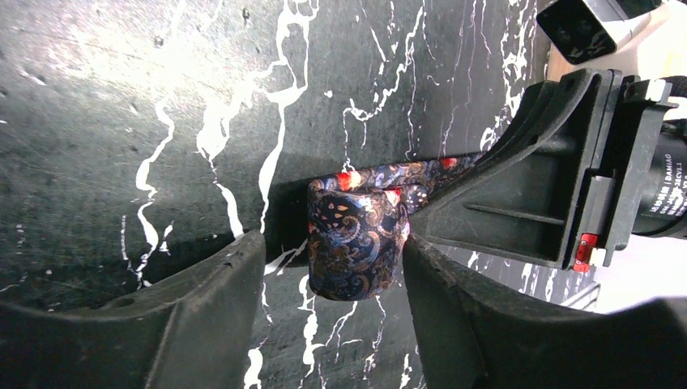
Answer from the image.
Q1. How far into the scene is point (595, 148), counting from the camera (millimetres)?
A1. about 166 mm

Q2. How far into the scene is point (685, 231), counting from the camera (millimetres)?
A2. about 183 mm

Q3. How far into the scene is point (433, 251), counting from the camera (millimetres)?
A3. about 116 mm

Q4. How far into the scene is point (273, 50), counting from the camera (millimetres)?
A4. about 140 mm

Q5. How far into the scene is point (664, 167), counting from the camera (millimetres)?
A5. about 170 mm

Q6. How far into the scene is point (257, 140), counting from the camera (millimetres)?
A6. about 142 mm

